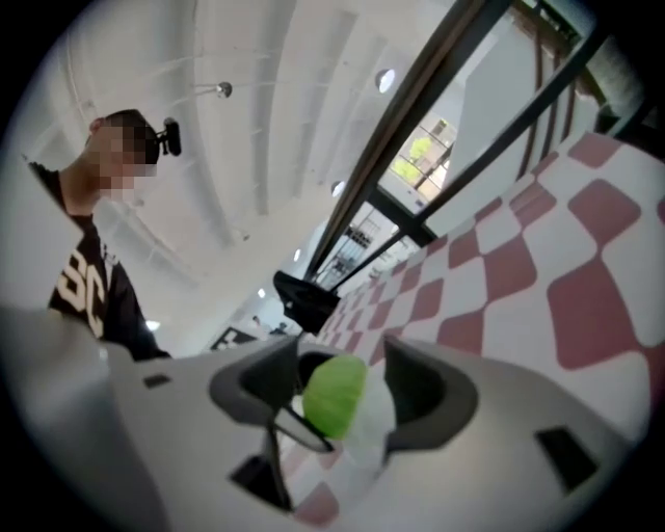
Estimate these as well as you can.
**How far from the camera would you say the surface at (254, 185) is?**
approximately 373.3 centimeters

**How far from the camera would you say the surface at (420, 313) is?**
approximately 24.0 centimeters

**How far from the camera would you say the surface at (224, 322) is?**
approximately 376.4 centimeters

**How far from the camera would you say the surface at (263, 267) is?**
approximately 457.6 centimeters

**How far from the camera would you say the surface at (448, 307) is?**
approximately 19.2 centimeters

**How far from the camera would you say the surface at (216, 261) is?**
approximately 399.9 centimeters

